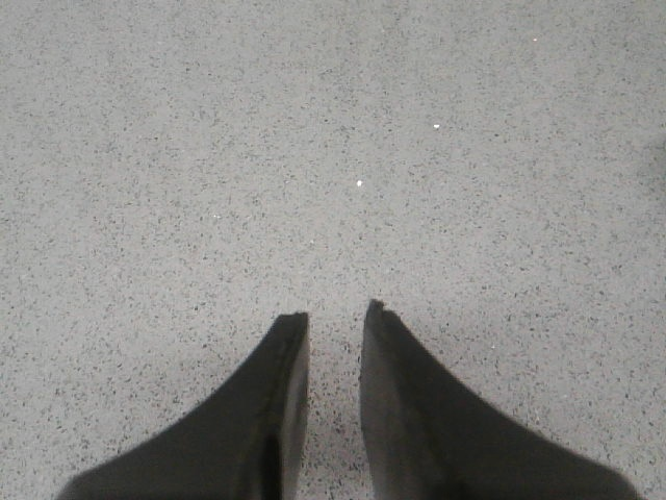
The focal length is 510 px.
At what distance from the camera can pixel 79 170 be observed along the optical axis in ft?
1.38

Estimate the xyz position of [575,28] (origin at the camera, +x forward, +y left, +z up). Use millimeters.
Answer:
(472, -222, 181)

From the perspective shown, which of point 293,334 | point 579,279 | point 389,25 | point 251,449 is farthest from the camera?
point 389,25

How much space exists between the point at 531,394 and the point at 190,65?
0.39m

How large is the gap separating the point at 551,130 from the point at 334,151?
0.18 meters

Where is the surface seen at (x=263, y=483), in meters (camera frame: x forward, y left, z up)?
(0.069, 0.009, -0.035)

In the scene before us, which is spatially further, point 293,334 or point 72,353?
point 72,353

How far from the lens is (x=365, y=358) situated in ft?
0.38

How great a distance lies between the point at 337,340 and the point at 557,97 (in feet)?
0.91

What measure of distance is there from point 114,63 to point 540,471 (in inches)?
19.77

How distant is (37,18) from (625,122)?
21.62 inches

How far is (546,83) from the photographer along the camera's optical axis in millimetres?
443

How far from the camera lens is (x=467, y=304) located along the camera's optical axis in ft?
1.16

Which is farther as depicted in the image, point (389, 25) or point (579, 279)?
point (389, 25)

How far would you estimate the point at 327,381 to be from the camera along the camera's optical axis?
13.15 inches

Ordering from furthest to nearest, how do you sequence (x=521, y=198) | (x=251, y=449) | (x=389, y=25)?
(x=389, y=25) > (x=521, y=198) > (x=251, y=449)

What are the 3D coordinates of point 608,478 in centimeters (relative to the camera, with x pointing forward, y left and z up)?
(6.1, -3.3, -3.0)

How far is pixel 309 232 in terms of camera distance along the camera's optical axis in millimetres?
385

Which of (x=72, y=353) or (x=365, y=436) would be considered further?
(x=72, y=353)

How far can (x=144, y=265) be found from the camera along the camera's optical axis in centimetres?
37.8

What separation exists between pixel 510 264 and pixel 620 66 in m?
0.22

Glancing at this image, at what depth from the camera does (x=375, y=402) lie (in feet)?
0.34

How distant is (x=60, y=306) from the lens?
0.36 metres
